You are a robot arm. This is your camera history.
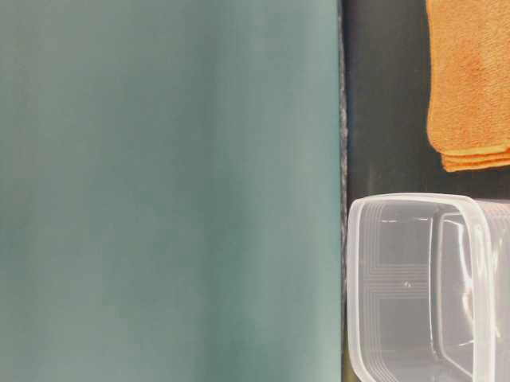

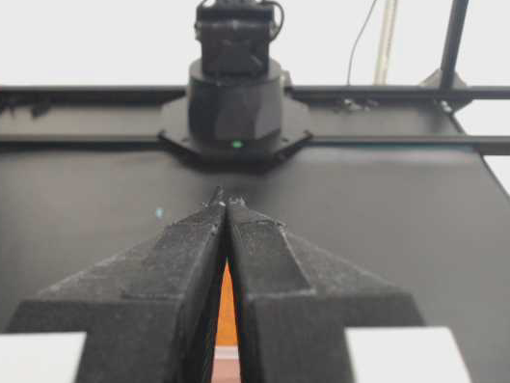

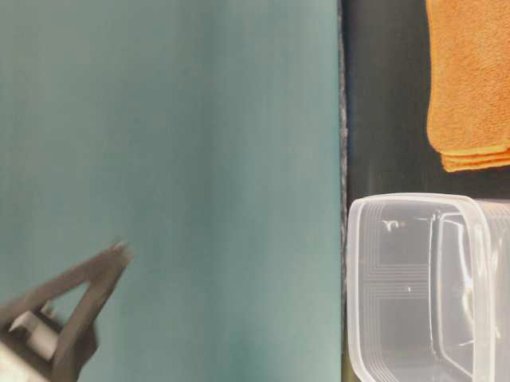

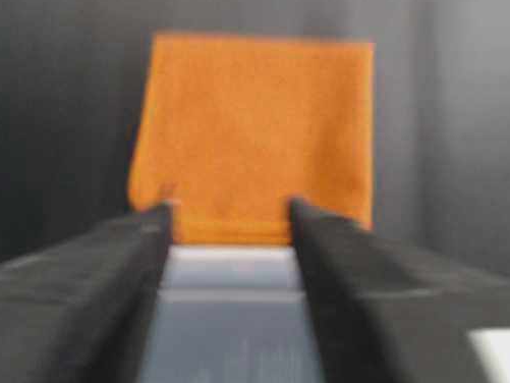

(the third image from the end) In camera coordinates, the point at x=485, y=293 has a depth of 10 centimeters.
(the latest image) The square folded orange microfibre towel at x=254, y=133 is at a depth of 45 centimeters.
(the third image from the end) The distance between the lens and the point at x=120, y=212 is 65 centimeters.
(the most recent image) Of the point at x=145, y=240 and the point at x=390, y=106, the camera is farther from the point at x=390, y=106.
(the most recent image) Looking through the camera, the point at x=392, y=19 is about 48 centimeters away.
